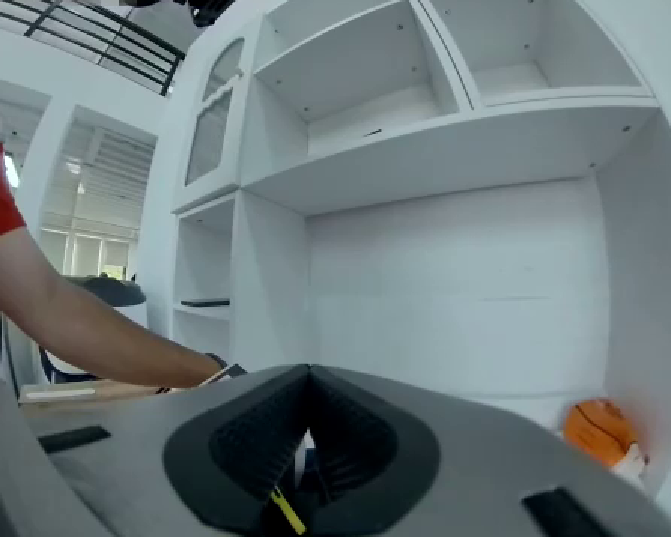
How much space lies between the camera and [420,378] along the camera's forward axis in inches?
17.51

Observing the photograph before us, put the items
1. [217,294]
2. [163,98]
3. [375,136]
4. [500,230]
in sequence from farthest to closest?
[163,98]
[217,294]
[500,230]
[375,136]

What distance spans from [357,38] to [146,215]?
5.611ft

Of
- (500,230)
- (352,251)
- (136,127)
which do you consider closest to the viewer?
(500,230)

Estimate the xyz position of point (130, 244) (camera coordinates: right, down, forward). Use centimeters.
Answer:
(-453.2, -45.3, 388.2)

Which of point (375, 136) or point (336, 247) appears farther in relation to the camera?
point (336, 247)

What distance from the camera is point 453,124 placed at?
226 mm

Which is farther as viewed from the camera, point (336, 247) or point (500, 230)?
point (336, 247)

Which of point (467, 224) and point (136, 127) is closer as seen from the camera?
point (467, 224)

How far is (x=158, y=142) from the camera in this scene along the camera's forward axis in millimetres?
1393

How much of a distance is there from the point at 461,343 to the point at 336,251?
0.338 metres

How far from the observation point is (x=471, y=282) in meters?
0.414

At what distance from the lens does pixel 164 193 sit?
1139mm

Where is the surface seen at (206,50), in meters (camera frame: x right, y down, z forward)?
(-1.026, -1.782, 1.201)

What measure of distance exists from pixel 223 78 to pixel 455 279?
2.568 feet

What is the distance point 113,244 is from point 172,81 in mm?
4094

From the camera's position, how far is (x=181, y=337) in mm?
505

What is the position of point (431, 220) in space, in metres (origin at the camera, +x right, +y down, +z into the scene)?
(0.201, -0.098, 0.455)

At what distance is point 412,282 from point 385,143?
0.947 ft

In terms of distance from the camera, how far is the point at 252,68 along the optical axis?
1.320 ft

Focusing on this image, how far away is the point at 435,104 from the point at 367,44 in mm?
207

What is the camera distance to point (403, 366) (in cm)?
46.3

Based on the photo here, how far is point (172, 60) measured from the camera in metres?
1.508
